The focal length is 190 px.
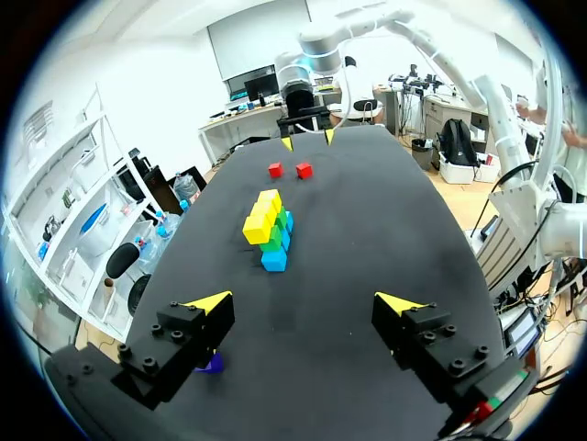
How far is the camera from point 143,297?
312 millimetres

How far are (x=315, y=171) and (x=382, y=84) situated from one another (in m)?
2.584

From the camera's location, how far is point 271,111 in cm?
285.1

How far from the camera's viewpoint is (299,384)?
176 mm

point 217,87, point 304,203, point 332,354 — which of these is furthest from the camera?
point 217,87

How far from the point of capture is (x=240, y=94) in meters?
2.715

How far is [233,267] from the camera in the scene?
335mm

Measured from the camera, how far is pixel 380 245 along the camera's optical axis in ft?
0.996

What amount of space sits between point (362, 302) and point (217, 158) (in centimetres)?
338.0

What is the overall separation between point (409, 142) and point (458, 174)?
39.88 inches

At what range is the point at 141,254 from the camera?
103.2cm

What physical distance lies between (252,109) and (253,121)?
0.825 meters

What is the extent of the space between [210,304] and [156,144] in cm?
265.9

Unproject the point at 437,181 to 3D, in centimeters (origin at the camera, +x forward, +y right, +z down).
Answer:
(153.6, 133.2, -42.6)

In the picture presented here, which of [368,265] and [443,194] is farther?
[443,194]

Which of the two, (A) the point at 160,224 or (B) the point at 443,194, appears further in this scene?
(B) the point at 443,194

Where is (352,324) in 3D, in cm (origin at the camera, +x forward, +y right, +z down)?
(22.3, 6.6, 13.1)

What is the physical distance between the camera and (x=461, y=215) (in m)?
1.178

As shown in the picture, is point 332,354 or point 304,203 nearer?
point 332,354

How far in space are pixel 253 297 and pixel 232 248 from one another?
0.127m

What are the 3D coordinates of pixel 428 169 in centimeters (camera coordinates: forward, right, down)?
(168.0, 135.0, -58.7)

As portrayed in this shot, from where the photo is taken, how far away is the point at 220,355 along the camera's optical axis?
21.6 centimetres

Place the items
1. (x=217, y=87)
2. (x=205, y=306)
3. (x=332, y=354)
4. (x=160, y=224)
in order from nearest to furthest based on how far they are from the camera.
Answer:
(x=205, y=306) → (x=332, y=354) → (x=160, y=224) → (x=217, y=87)
